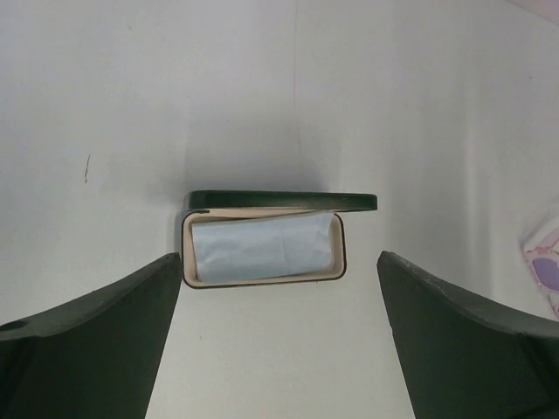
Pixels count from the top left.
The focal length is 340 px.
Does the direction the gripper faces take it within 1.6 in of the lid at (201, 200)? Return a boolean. false
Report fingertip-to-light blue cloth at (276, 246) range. ~7.5 in
